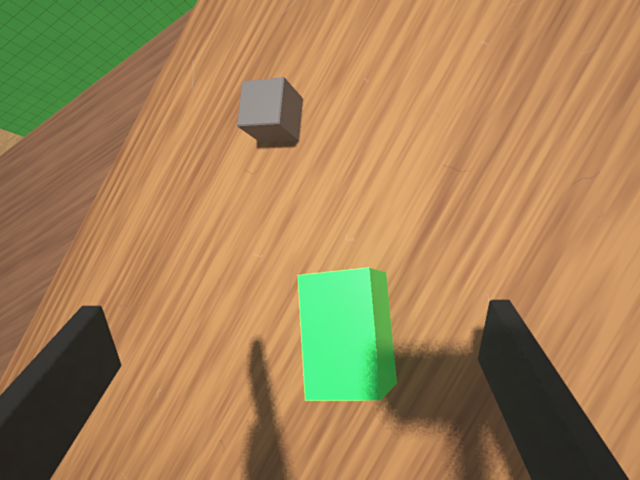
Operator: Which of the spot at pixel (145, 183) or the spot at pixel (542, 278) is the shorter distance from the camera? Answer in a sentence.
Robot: Checking the spot at pixel (145, 183) against the spot at pixel (542, 278), the one with less depth is the spot at pixel (542, 278).
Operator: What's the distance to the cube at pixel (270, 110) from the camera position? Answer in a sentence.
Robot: The z-distance from the camera to the cube at pixel (270, 110) is 0.19 m.
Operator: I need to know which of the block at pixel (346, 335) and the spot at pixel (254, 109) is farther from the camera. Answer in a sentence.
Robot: Of the block at pixel (346, 335) and the spot at pixel (254, 109), the more remote from the camera is the spot at pixel (254, 109).
